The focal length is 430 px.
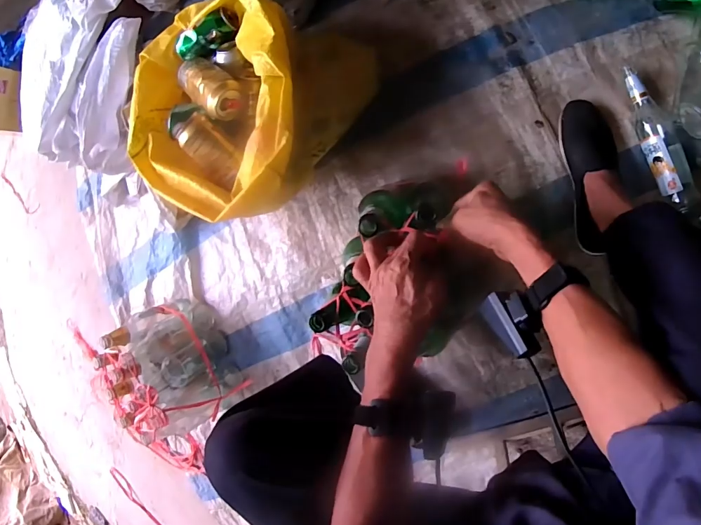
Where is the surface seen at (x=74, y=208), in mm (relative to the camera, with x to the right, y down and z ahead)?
(-883, -157, 1151)

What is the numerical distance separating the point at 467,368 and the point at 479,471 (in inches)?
8.97

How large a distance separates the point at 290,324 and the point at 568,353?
2.045ft

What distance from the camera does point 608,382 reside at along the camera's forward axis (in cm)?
27.7

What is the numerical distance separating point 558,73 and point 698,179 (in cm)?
30.9

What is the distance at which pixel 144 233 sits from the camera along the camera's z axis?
1040 millimetres

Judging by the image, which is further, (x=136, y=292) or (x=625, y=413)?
(x=136, y=292)

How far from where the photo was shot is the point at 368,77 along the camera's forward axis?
0.723 metres

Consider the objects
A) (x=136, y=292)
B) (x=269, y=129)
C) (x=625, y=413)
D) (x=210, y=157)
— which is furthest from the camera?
(x=136, y=292)

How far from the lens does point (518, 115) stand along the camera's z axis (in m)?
0.666

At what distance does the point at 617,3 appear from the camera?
0.577 meters

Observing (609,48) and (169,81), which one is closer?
(609,48)

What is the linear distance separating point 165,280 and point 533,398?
0.854m

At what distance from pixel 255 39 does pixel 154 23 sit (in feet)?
1.941

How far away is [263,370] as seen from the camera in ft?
2.973

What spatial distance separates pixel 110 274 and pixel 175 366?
0.444 meters

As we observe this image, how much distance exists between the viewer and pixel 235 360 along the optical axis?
94.6cm

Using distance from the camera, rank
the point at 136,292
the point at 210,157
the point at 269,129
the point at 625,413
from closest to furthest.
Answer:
the point at 625,413
the point at 269,129
the point at 210,157
the point at 136,292

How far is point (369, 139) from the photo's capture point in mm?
773

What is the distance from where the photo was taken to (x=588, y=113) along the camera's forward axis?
576 mm

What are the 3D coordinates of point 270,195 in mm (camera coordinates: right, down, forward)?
(-117, -94, 611)

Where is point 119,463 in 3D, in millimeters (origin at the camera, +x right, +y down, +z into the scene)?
(-845, 672, 1234)
